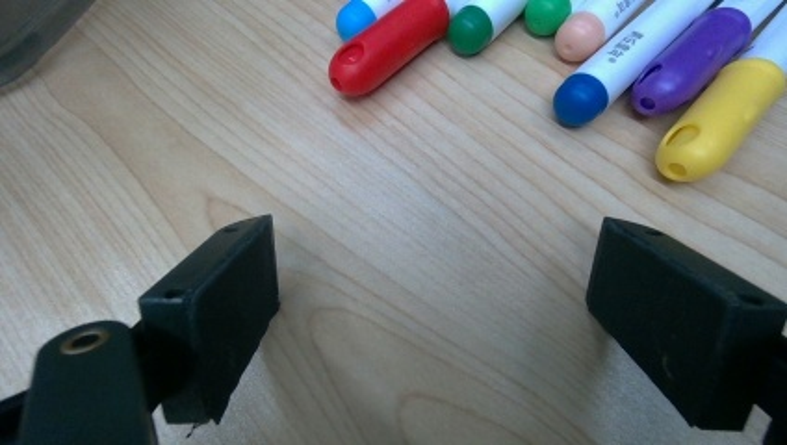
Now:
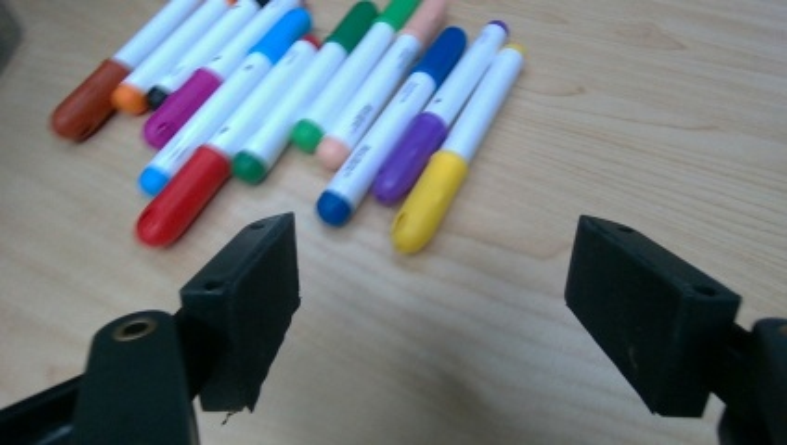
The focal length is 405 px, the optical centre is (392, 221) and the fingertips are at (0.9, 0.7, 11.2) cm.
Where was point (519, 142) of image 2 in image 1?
out of view
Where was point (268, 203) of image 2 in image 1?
[481, 82]
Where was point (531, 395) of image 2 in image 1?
out of view
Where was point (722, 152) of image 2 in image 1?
out of view
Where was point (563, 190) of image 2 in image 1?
out of view
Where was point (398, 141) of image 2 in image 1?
[680, 36]
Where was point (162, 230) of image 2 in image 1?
[359, 74]
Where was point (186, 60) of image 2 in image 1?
out of view
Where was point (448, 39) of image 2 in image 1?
out of view
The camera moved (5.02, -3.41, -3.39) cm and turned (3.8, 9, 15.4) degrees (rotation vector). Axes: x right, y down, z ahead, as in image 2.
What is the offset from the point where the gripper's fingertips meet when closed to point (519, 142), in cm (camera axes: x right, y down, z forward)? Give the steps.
Same point in image 1: out of view, so can't triangulate
Depth ≈ 19.5 cm
Right of the camera = (x − centre x) × depth / focal length = (519 − 392) × 19.5 / 405 = 6.1 cm
Down from the camera = (y − centre y) × depth / focal length = (142 − 221) × 19.5 / 405 = -3.8 cm
Offset = (right, down, depth) − fingertips = (6.1, -3.8, 19.5) − (0.9, 0.7, 11.2) = (5.2, -4.5, 8.3) cm
Would the fingertips close on that exact spot? no
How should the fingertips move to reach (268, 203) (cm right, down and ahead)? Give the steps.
Same point in image 1: (481, 82)
Lens distortion: small
Corrected for the turn = (481, 82) rotated by (-3.8, -9, -15.4) degrees = (381, 103)
Shift in x = 381 − 268 = 113 px
Pixels from centre = 381 − 392 = -11 px
Depth = (focal length × move right − pixels from centre × move ahead) / shift = (405 × 5.02 − (-11) × (-3.39)) / 113 = (2033.1 − 37.29) / 113 = 1995.81 / 113 = 17.7 cm
Right of the camera = (x − centre x) × depth / focal length = (268 − 392) × 17.7 / 405 = -5.4 cm
Down from the camera = (y − centre y) × depth / focal length = (203 − 221) × 17.7 / 405 = -0.8 cm
Offset = (right, down, depth) − fingertips = (-5.4, -0.8, 17.7) − (0.9, 0.7, 11.2) = (-6.3, -1.5, 6.5) cm
Would the fingertips close on that exact spot? no
